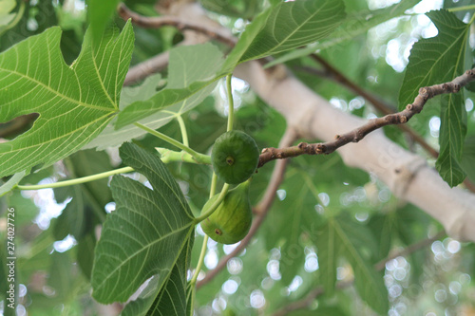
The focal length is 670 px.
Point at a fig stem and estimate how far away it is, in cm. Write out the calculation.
Location: (168, 139)
Edge pixels: (135, 122), (199, 156)
Span in pixels = sqrt((199 - 135)^2 + (156 - 122)^2) = 72 px
Real span ≈ 4.6 cm
Distance from the camera = focal length * real span / span in pixels = 670 * 4.6 / 72 = 42.8 cm
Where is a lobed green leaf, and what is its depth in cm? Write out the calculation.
Location: (441, 71)
Edge pixels: (435, 12), (450, 185)
Span in pixels = sqrt((450 - 435)^2 + (185 - 12)^2) = 174 px
Real span ≈ 11.4 cm
Distance from the camera = focal length * real span / span in pixels = 670 * 11.4 / 174 = 43.9 cm
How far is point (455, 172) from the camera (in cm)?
42.5
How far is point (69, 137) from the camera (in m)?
0.397
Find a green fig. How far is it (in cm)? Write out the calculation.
Location: (229, 216)
Edge pixels: (215, 240), (249, 181)
Span in pixels = sqrt((249 - 215)^2 + (240 - 181)^2) = 68 px
Real span ≈ 4.2 cm
Distance from the camera = focal length * real span / span in pixels = 670 * 4.2 / 68 = 41.4 cm
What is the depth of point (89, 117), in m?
0.402
